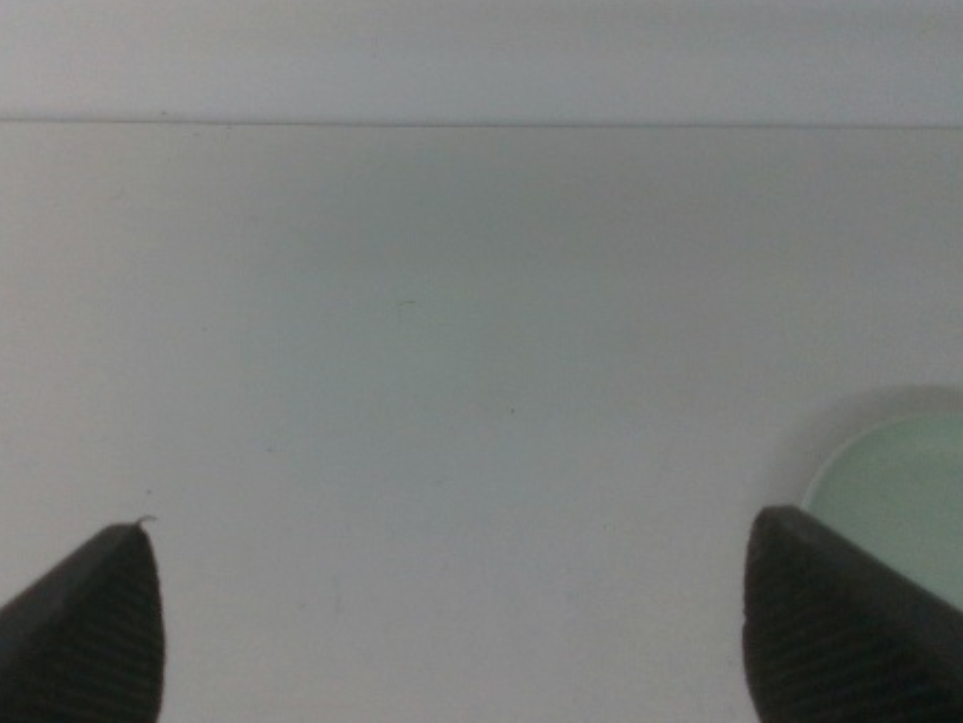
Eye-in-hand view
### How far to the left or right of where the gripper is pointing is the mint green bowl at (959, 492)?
Right: 25.6 cm.

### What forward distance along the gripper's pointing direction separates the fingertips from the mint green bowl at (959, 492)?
30.6 cm.

